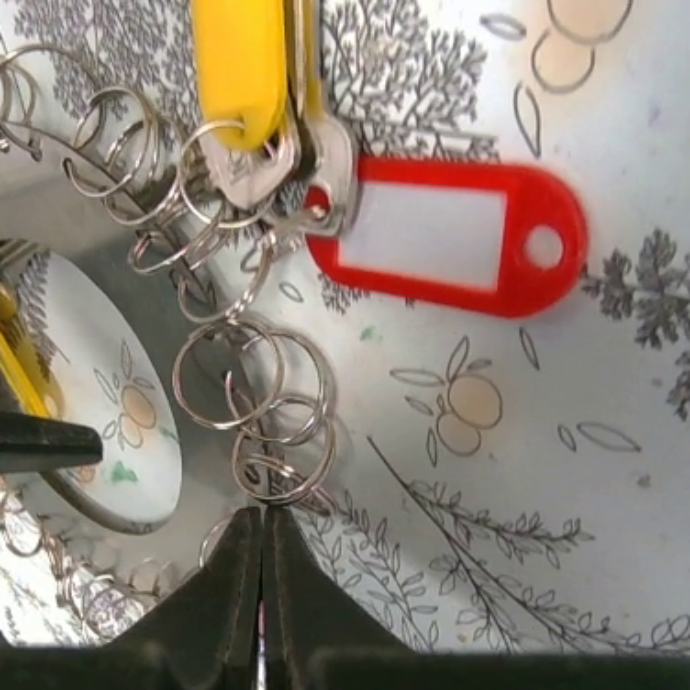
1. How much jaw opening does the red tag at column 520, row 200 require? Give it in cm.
Width-wise, the red tag at column 520, row 200 comes in at 2.1 cm.
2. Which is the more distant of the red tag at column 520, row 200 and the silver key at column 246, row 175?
Depth comparison of the red tag at column 520, row 200 and the silver key at column 246, row 175: the farther is the silver key.
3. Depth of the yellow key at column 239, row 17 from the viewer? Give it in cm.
The z-distance from the camera to the yellow key at column 239, row 17 is 11.4 cm.
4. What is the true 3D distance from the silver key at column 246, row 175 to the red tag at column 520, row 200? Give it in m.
Measured point to point, the silver key at column 246, row 175 and the red tag at column 520, row 200 are 0.049 m apart.
